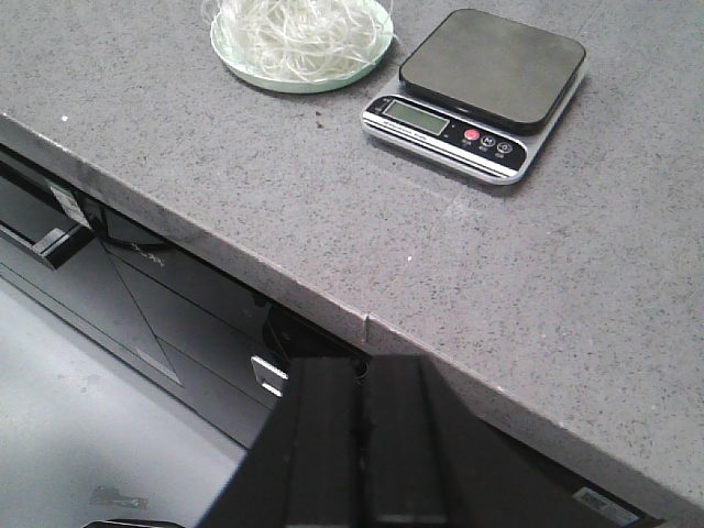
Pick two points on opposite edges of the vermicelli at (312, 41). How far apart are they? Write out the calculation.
Actual size: about 15.9 cm
Edges: (222, 41), (386, 41)
Size in pixels = 386 - 222 = 164 px
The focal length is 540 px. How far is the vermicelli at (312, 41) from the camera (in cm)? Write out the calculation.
Distance = focal length * actual size / size in pixels = 540 * 15.9 / 164 = 52.4 cm
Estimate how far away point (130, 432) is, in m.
1.189
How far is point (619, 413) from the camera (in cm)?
33.1
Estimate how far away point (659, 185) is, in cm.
44.9
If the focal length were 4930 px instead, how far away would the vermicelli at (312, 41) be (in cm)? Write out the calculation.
Distance = focal length * actual size / size in pixels = 4930 * 15.9 / 164 = 478.0 cm
